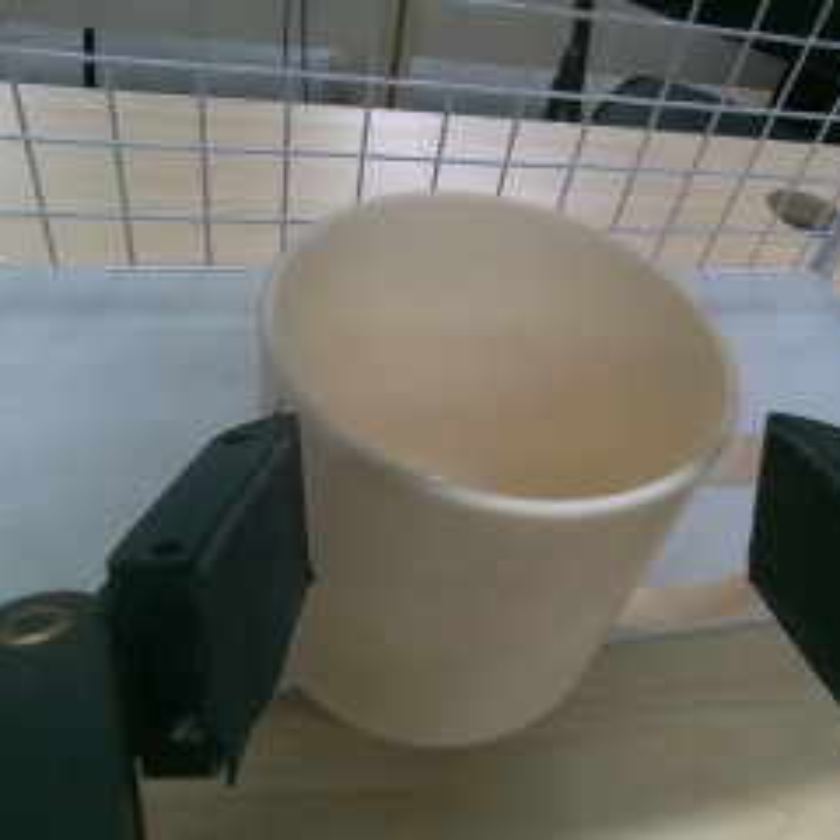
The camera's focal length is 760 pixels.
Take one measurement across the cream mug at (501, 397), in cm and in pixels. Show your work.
Real size ≈ 11.2 cm
Endpoints: (483, 197), (532, 720)
Size in the image = sqrt((532 - 483)^2 + (720 - 197)^2) = 525 px
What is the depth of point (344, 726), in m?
0.184
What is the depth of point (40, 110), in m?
0.342
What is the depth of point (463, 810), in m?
0.177
